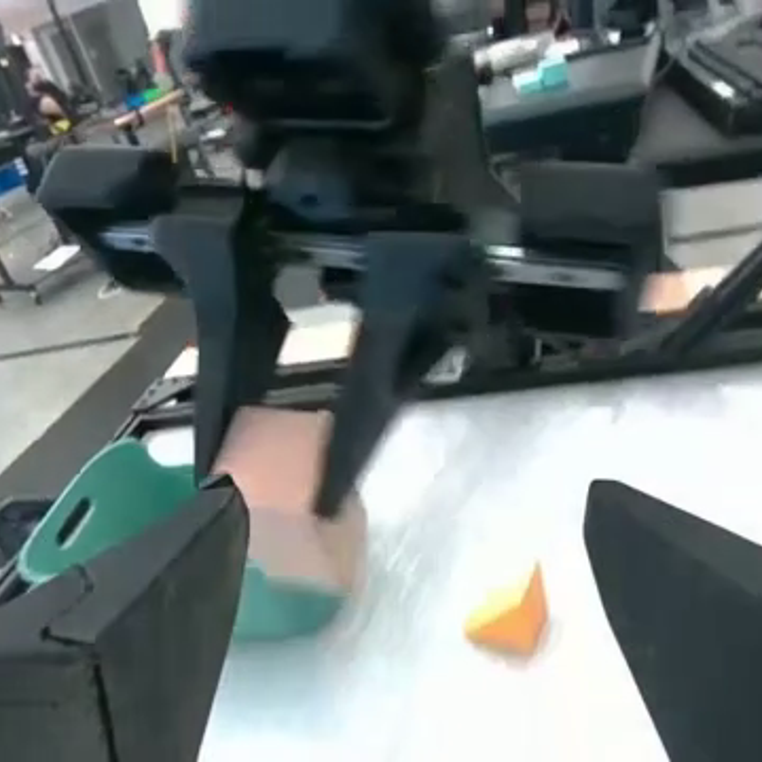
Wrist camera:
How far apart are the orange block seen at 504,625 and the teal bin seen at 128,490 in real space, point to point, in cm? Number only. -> 31.0
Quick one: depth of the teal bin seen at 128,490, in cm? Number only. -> 53.9
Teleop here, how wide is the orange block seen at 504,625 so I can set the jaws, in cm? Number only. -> 4.5
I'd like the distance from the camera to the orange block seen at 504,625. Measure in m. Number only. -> 0.384
